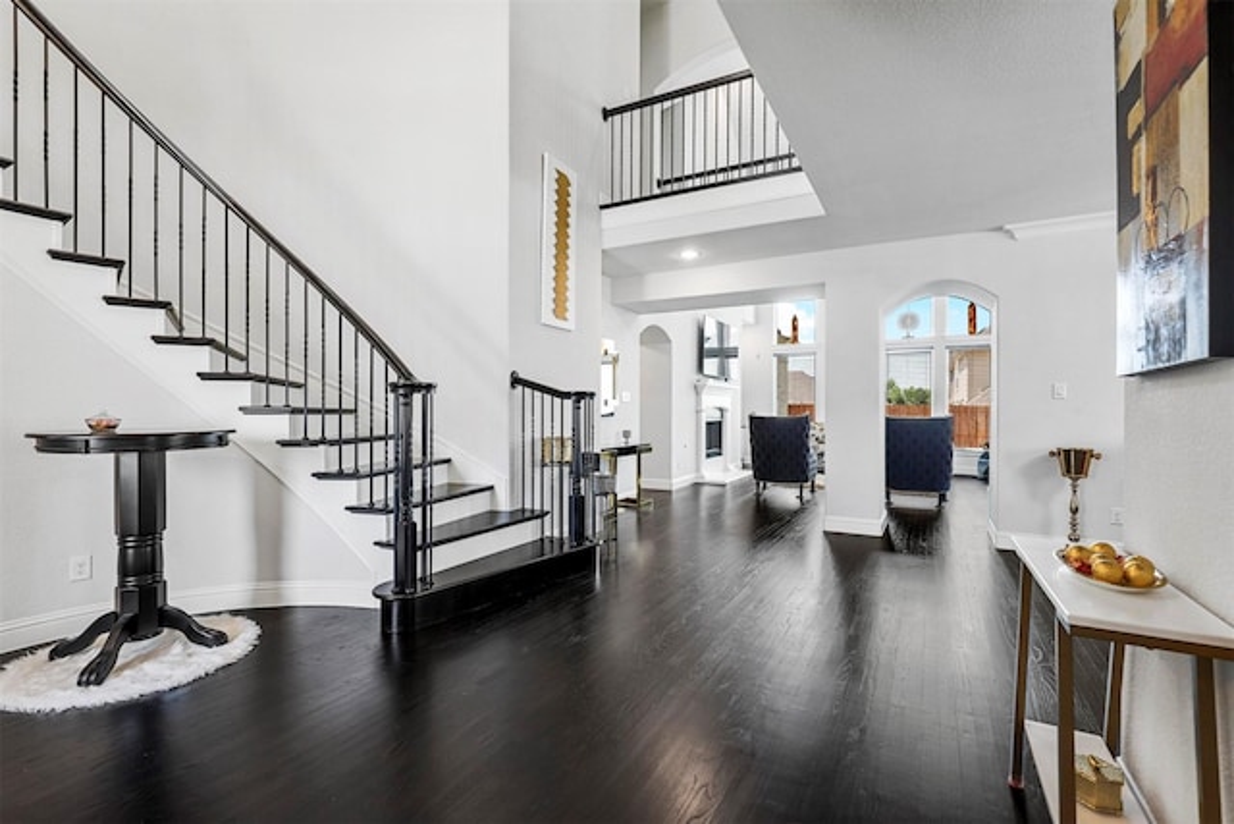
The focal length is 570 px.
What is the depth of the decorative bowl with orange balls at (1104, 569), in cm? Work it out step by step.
Edges: (1061, 547), (1162, 587)
Physical size ≈ 25.2 cm
Size in the image = √((1162 − 1061)² + (587 − 547)²) = 109 px
Distance from the camera = focal length × physical size / size in the image = 570 × 25.2 / 109 = 131.8 cm
